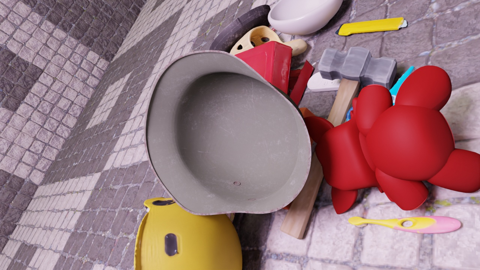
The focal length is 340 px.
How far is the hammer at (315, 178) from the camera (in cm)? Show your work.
Opposite edges: (349, 80), (290, 235)
True size parallel to the image plane ≈ 26.9 cm
Size in the image = sqrt((349 - 290)^2 + (235 - 80)^2) = 166 px
Depth = focal length * true size / size in the image = 340 * 26.9 / 166 = 55.1 cm
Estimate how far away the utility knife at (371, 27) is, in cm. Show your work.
Opposite edges: (335, 31), (407, 23)
True size parallel to the image plane ≈ 14.0 cm
Size in the image = sqrt((407 - 335)^2 + (31 - 23)^2) = 72 px
Depth = focal length * true size / size in the image = 340 * 14.0 / 72 = 66.1 cm
